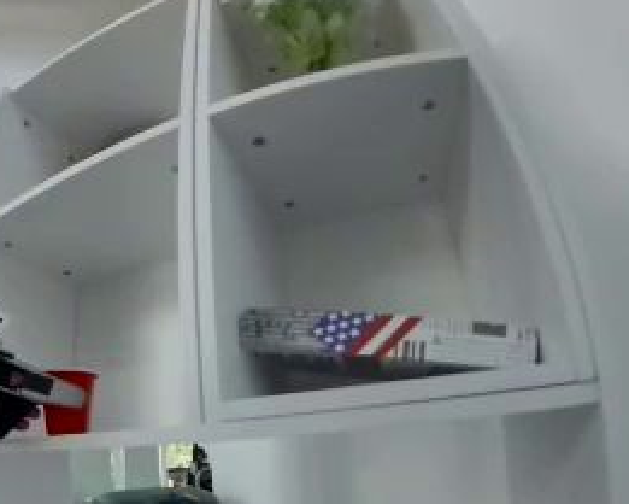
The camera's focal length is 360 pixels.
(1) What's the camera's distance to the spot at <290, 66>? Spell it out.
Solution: twenty-one inches
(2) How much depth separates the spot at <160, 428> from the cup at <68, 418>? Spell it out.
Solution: three inches
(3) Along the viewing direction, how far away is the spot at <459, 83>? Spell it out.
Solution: fifteen inches
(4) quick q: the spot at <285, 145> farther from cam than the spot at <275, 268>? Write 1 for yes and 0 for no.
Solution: 0
